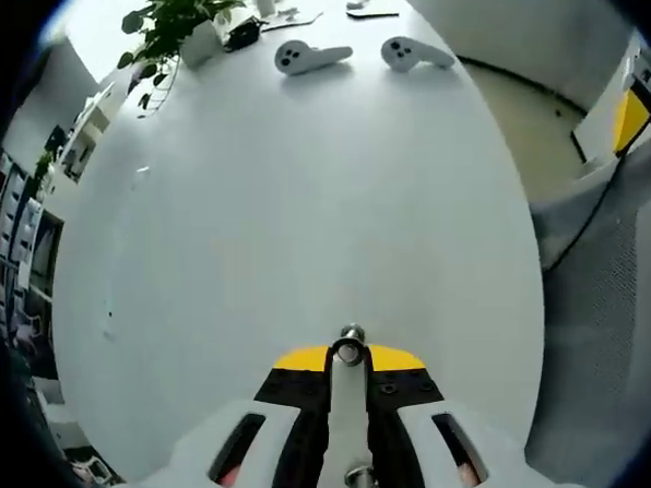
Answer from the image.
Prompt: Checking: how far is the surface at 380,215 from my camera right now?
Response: 21.6 cm

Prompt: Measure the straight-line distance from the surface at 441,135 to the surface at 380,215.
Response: 14.0 cm

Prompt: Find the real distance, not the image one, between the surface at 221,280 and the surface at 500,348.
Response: 28.8 cm

